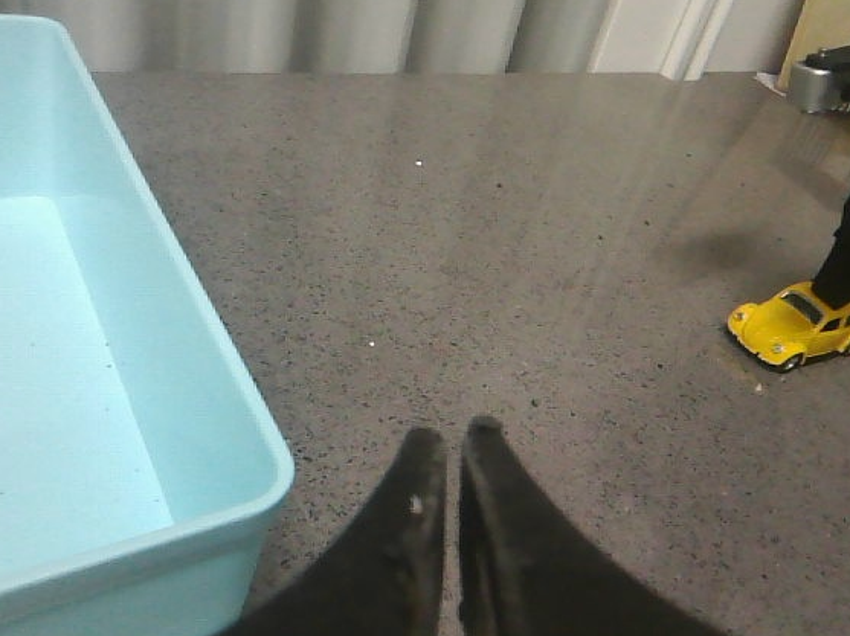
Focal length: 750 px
> Give the depth of the yellow beetle at (792, 327) relative to the camera. Measure in metres. Reply in plain English.
Roughly 0.457 m from the viewpoint.
> Side offset from my fingertips to the yellow beetle at (792, 327)? Measure in metres. Reply in plain English.
Maybe 0.210 m to the right.
